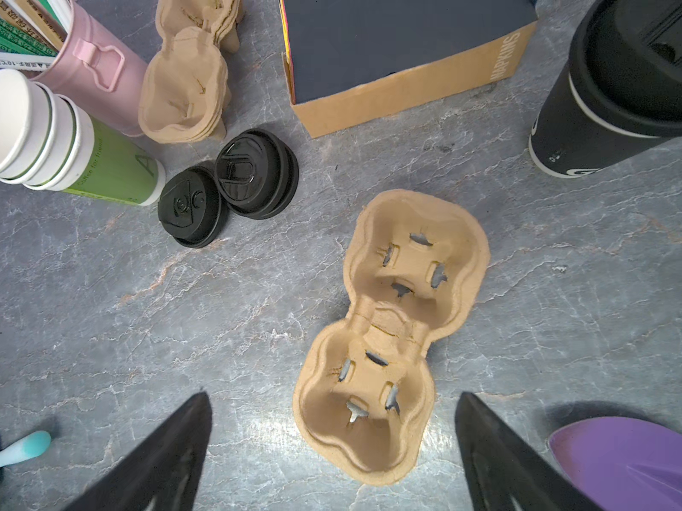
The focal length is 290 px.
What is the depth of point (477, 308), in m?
0.26
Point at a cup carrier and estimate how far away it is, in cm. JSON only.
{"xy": [414, 265], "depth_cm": 27.2}
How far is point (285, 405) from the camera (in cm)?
29.0
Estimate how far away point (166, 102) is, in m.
0.34
